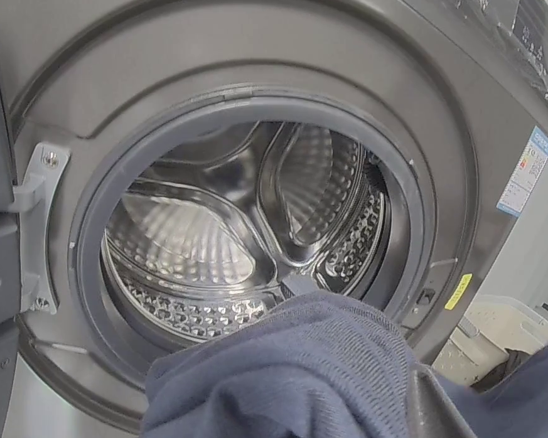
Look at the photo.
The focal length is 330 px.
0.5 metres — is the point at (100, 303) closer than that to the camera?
yes

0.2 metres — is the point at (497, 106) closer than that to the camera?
no

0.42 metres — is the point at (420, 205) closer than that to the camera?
yes

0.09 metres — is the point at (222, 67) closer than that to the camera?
no

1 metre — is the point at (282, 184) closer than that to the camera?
yes

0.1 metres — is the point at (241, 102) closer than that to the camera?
no

